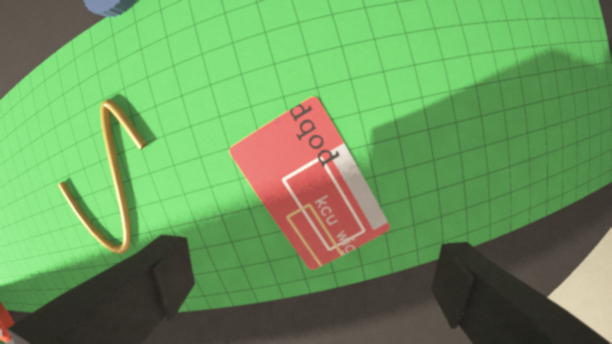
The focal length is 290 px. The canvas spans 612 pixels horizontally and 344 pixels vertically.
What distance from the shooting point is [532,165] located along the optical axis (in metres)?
0.152

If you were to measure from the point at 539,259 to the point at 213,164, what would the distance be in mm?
243

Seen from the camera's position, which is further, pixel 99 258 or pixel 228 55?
pixel 99 258

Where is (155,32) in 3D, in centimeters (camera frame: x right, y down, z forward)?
(-8.4, -7.8, 13.6)

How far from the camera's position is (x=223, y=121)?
0.488 ft

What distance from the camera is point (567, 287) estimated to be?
31.2cm

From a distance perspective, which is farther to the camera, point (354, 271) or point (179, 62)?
point (354, 271)

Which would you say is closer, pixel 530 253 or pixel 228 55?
pixel 228 55

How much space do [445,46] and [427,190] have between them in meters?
0.081

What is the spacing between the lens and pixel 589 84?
0.135 m

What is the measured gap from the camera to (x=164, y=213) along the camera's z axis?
16.2 cm

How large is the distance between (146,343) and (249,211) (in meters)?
0.166

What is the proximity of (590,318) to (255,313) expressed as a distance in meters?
0.460

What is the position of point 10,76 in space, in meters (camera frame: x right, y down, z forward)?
(-0.235, -0.076, 0.140)

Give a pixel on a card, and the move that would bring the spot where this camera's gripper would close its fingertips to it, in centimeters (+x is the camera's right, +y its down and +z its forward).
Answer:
(310,184), offset (-0.1, -3.0, 5.0)

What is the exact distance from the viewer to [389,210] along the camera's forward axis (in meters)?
0.160

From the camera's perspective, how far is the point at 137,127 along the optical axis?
15.0 cm

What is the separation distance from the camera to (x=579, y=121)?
0.469 ft
